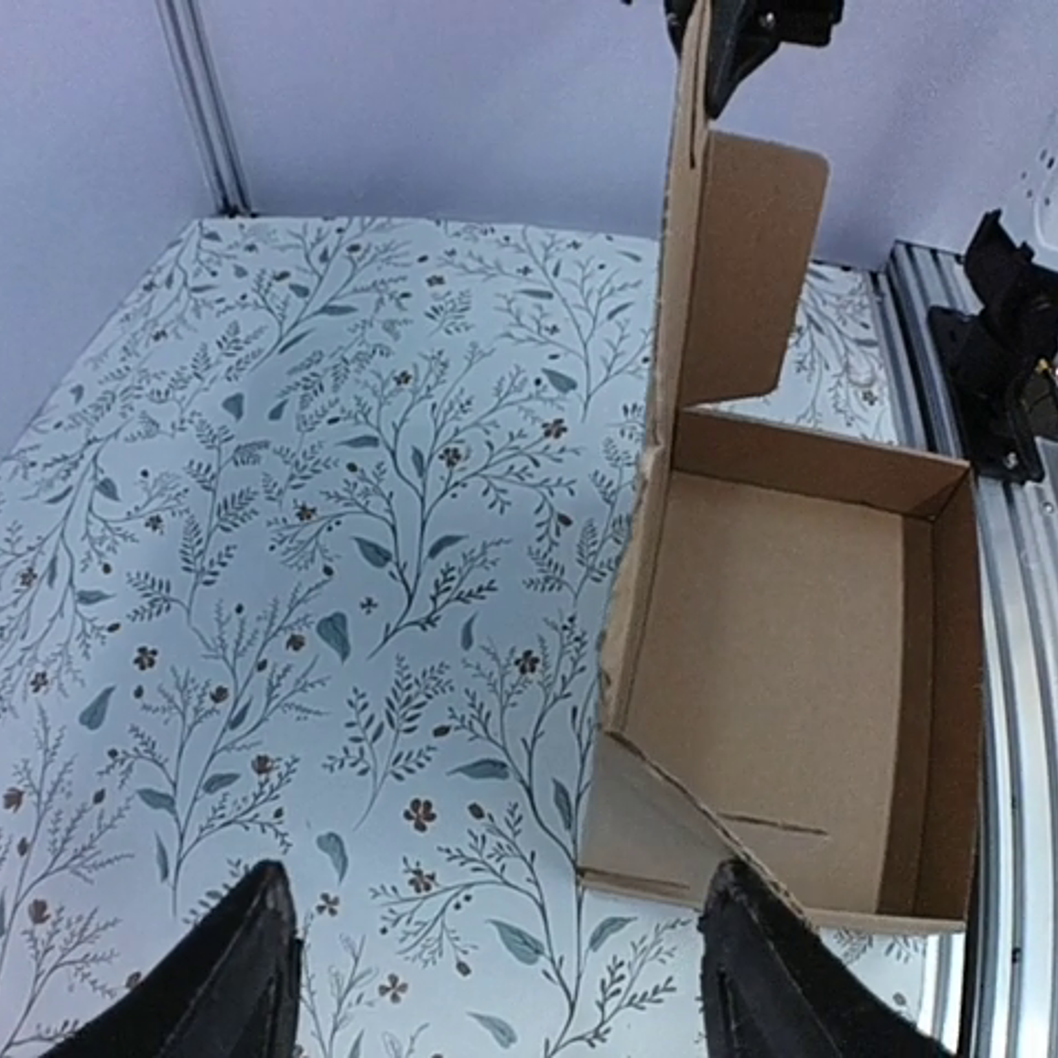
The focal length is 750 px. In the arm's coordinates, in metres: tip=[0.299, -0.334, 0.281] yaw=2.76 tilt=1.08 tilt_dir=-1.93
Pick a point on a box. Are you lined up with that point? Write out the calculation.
Box: at (792, 721)
Spot straight below the gripper: (522, 979)
Error right in the picture ≈ 0.145 m
Error up in the picture ≈ 0.124 m
Picture right, in the arm's axes = (cos(yaw), sin(yaw)) = (cos(2.76), sin(2.76)) = (-0.928, 0.372)
Picture up, in the arm's axes = (-sin(yaw), cos(yaw)) = (-0.372, -0.928)
Move = error right × picture right + error up × picture up = 0.145 × (-0.928, 0.372) + 0.124 × (-0.372, -0.928) = (-0.181, -0.061) m
Goal = tip + move = (0.299, -0.334) + (-0.181, -0.061) = (0.118, -0.395) m
Length of the move = √((-0.181)² + (-0.061)²) = 0.191 m
Lined up (within 0.02 m)? 0.191 ≥ 0.02, so no
